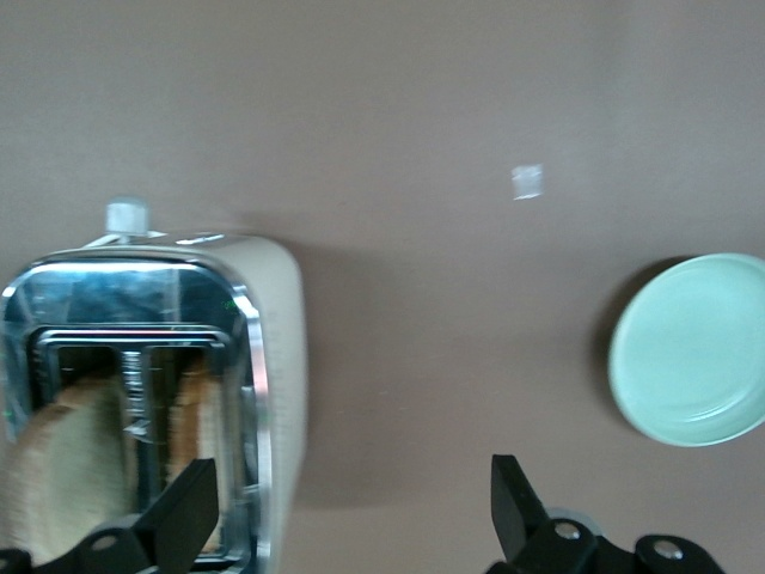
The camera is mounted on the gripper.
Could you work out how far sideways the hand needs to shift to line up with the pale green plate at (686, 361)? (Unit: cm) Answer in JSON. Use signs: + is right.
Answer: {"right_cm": 31.9}
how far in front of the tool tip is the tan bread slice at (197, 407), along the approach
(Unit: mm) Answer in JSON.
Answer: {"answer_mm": 113}
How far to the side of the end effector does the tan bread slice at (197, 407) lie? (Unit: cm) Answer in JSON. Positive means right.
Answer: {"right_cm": -10.4}
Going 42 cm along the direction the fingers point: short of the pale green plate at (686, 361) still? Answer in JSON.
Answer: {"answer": false}
